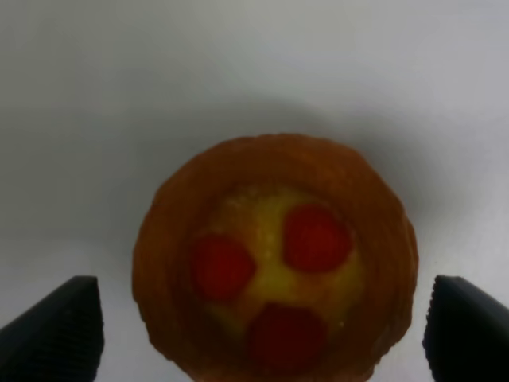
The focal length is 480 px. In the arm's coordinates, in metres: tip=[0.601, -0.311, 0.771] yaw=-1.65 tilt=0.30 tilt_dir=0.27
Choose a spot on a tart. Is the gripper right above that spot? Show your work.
Tart: at (273, 259)
Spot straight below the gripper: (271, 316)
Offset right in the image ≈ 0.001 m
Offset up in the image ≈ 0.015 m
Image right, in the arm's axes = (cos(yaw), sin(yaw)) = (cos(-1.65), sin(-1.65)) = (-0.079, -0.997)
Image up, in the arm's axes = (-sin(yaw), cos(yaw)) = (0.997, -0.079)
Move = offset right × image right + offset up × image up = 0.001 × (-0.079, -0.997) + 0.015 × (0.997, -0.079) = (0.015, -0.002) m
Target = tip + move = (0.601, -0.311) + (0.015, -0.002) = (0.616, -0.313) m
Length of the move = √(0.015² + (-0.002)²) = 0.015 m
Lined up (within 0.02 m)? 0.015 < 0.02, so yes
